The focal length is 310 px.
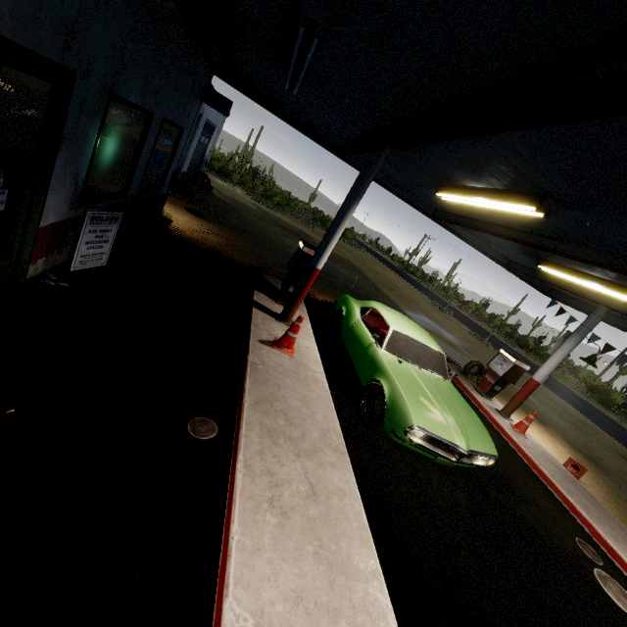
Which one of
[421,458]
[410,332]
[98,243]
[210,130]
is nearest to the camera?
[98,243]

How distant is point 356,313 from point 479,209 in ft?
11.7

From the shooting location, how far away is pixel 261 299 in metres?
7.20

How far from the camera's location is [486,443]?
16.2 ft

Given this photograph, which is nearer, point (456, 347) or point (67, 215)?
point (67, 215)

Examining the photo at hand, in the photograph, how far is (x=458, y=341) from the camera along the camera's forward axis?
18.0m

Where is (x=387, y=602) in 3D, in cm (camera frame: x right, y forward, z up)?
(63, 267, -246)

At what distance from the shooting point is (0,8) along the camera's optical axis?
2230 mm

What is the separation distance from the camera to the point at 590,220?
14.1 feet

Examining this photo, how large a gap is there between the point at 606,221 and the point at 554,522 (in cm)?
533

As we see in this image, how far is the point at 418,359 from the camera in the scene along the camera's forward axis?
6.12 meters

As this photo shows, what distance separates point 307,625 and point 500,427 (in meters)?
8.07

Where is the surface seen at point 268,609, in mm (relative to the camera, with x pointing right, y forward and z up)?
(-312, 2191, -2072)

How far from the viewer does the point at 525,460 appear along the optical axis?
757 cm

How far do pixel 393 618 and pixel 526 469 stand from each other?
6.36 metres

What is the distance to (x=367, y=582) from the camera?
2.73 metres

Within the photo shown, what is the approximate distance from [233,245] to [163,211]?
2.42 metres

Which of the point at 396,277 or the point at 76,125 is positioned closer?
the point at 76,125

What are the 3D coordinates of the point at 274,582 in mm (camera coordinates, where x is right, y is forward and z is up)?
(-291, 2357, -2022)

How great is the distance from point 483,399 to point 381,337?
5.06 meters

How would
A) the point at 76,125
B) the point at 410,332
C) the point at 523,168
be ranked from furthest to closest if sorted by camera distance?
the point at 410,332 → the point at 523,168 → the point at 76,125

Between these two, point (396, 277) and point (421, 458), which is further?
point (396, 277)

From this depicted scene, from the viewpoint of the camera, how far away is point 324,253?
6176mm
